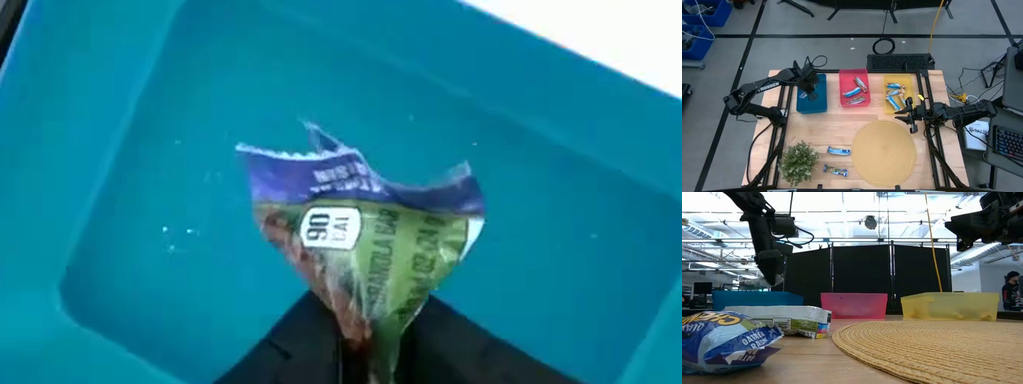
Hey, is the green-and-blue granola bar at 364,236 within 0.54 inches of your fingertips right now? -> no
